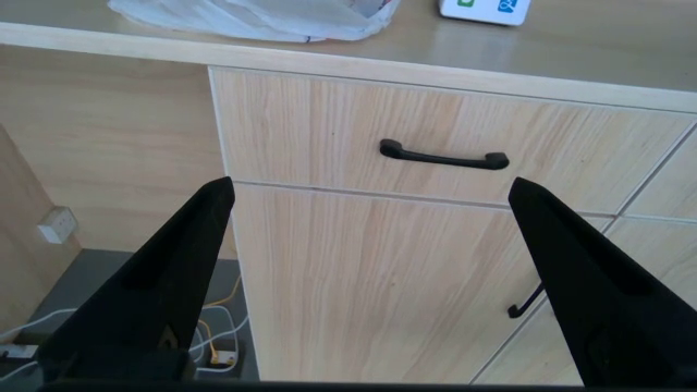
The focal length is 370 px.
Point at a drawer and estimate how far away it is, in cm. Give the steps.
Position in the image: (306, 125)
Endpoints: (219, 123), (655, 164)
Size in the image = √((655 - 219)² + (164 - 123)²) = 438 px
Real size ≈ 43.4 cm
Depth = focal length × real size / size in the image = 370 × 43.4 / 438 = 36.7 cm
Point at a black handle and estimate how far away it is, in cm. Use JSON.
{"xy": [494, 162], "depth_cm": 35.4}
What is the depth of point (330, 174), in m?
0.385
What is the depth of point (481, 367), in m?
0.708
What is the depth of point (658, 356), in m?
0.068
